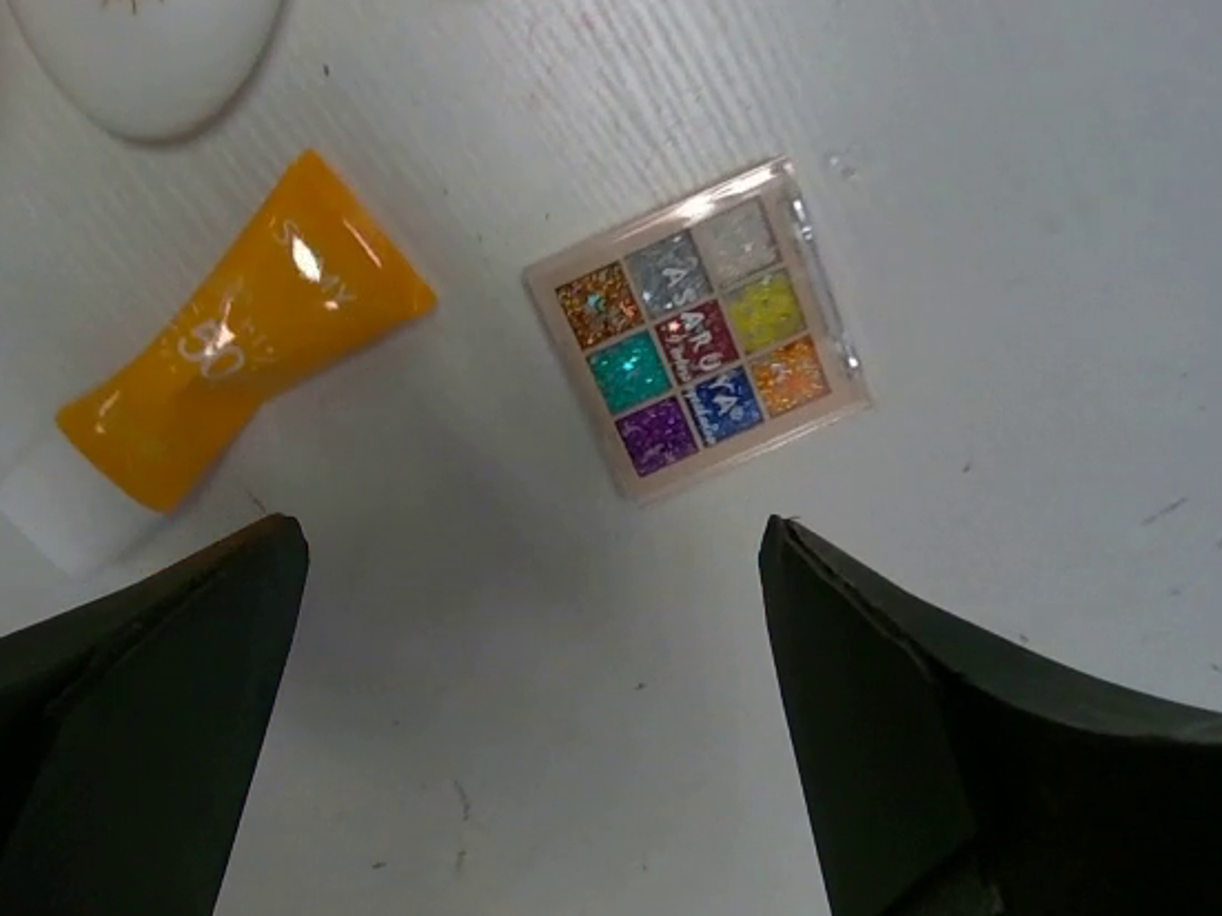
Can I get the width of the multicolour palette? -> 6.9 cm
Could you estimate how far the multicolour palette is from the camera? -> 22.6 cm
